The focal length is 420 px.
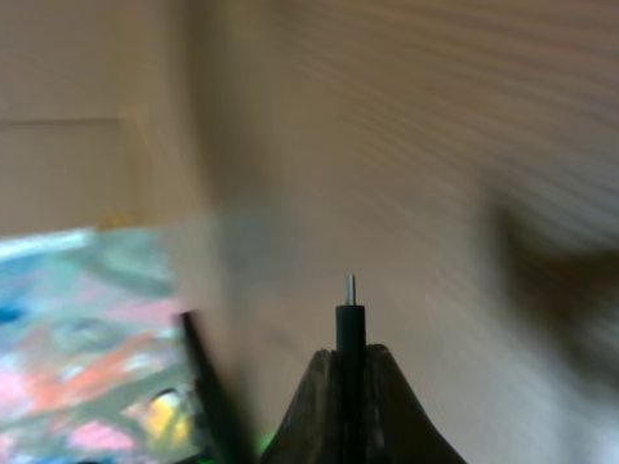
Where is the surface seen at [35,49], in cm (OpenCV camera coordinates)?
(-40.4, -27.0, 64.1)

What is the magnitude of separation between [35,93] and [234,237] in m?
0.575

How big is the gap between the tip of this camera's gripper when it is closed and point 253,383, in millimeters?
237

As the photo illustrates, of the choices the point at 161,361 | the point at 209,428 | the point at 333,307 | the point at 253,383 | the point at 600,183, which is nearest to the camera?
the point at 600,183

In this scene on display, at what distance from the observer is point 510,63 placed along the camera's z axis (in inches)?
3.26

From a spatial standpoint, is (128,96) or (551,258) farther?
(128,96)

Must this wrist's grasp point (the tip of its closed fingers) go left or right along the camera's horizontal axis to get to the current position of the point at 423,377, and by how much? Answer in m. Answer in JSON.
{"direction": "right", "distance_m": 0.029}

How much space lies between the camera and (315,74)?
0.503 ft

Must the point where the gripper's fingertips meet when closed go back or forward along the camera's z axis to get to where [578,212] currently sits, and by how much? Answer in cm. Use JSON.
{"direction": "back", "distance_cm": 2.0}

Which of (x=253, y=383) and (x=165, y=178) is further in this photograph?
(x=165, y=178)

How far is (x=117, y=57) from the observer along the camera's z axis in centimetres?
68.9

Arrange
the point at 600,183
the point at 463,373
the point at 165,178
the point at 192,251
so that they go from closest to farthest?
1. the point at 600,183
2. the point at 463,373
3. the point at 192,251
4. the point at 165,178

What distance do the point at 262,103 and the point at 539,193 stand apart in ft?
0.494

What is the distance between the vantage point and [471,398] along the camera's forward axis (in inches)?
4.30

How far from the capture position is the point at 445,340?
0.375 feet

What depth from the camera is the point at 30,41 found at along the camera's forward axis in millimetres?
634

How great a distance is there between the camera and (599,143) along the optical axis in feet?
0.229

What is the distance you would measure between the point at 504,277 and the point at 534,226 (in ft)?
0.049

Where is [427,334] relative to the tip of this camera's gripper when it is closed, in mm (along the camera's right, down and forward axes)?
(28, -4, 26)

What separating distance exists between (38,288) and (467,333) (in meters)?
0.922

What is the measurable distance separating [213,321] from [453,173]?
346 mm

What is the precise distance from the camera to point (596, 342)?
0.076 metres

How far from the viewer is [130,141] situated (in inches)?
29.45

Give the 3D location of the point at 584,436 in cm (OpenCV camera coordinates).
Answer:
(5.6, 4.2, 8.1)

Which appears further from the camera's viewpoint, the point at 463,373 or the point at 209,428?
the point at 209,428

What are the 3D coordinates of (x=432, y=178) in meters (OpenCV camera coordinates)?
(0.033, -0.014, 0.108)

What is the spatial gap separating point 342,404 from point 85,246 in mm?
877
